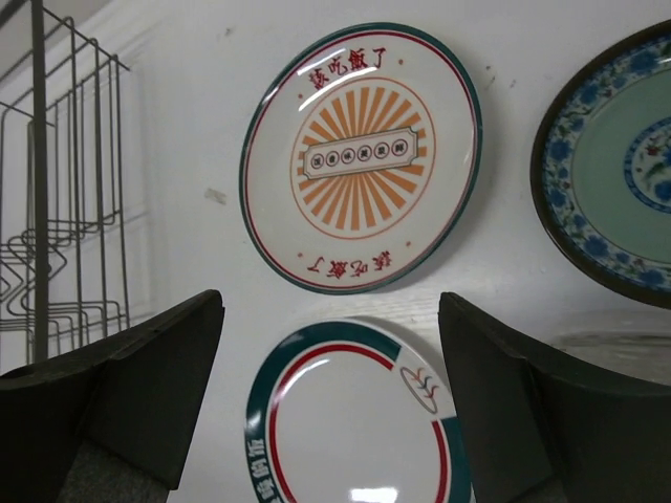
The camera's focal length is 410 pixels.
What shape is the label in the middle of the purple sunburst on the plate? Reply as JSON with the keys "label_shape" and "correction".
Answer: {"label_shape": "long and roughly rectangular", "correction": "the sunburst is orange, not purple"}
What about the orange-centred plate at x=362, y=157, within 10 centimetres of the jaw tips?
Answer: no
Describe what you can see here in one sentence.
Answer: Two dark gripper fingers reach over a pale surface holding several decorated dishes, with a dark wire rack standing along the left side.
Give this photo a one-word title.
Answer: Tableware
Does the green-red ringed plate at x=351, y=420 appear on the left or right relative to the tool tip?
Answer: right
